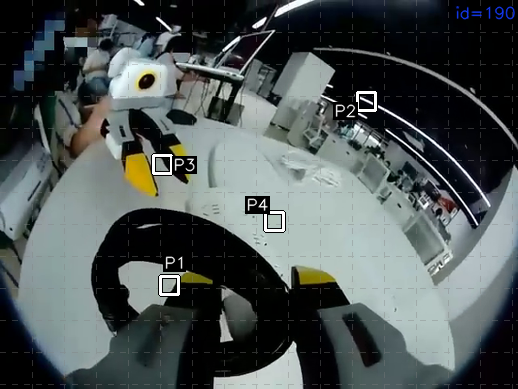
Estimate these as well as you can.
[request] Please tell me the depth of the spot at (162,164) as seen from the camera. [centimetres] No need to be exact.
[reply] 28 centimetres
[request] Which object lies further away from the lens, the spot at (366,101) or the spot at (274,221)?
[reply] the spot at (366,101)
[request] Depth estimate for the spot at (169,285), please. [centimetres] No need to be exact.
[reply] 14 centimetres
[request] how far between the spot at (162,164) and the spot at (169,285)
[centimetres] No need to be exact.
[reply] 22 centimetres
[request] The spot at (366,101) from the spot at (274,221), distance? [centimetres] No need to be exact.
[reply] 530 centimetres
